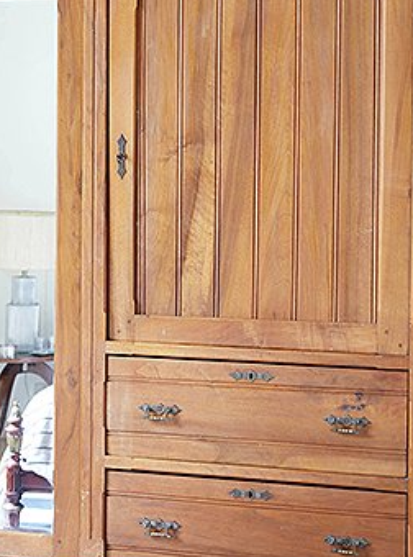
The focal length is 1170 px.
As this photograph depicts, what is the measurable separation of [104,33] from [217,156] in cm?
39

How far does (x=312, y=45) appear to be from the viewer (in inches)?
101

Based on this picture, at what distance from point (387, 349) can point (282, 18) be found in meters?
0.76

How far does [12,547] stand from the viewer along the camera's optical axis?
280cm

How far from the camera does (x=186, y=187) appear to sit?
2655 millimetres

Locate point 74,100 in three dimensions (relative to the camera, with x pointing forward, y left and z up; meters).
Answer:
(2.70, 0.31, 0.41)

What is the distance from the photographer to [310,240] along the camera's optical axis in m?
2.59

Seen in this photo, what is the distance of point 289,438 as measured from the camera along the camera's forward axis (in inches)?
104

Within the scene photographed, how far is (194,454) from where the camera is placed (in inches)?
106

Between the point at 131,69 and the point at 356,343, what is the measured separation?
794 millimetres

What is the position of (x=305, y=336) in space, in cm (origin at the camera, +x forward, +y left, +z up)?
(260, -22, -13)

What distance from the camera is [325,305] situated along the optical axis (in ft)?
8.52

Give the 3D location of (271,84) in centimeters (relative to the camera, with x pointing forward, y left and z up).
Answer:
(259, -14, 43)

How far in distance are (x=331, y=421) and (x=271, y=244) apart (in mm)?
410

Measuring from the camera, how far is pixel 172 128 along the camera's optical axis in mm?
2651

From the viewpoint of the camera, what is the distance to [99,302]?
2.71 metres

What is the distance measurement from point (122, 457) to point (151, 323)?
322mm

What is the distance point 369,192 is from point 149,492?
849 millimetres
